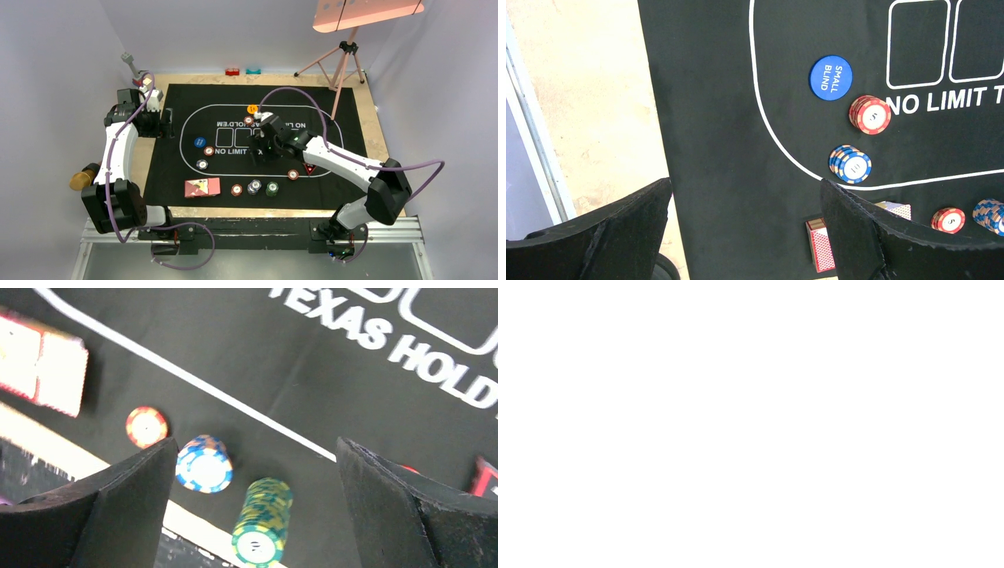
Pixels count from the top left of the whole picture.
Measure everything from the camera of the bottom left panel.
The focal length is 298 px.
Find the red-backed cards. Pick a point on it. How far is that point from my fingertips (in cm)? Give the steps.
Where the fingertips would meet: at (254, 460), depth ~ 14.8 cm
Red-backed cards: at (27, 356), depth ~ 26.4 cm
Forward = object depth - fingertip depth = 26.4 - 14.8 = 11.6 cm
Right of the fingertips ~ -20.5 cm
Down from the fingertips ~ -7.3 cm
Total distance = sqrt(forward**2 + right**2 + down**2) = sqrt(11.6**2 + (-20.5)**2 + (-7.3)**2) = 24.7 cm
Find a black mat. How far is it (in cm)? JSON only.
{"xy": [236, 342], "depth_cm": 24.7}
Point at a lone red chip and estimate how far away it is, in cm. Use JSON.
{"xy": [146, 426], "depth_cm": 27.5}
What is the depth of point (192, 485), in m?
0.253
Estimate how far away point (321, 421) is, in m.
0.253
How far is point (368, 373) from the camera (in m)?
0.235
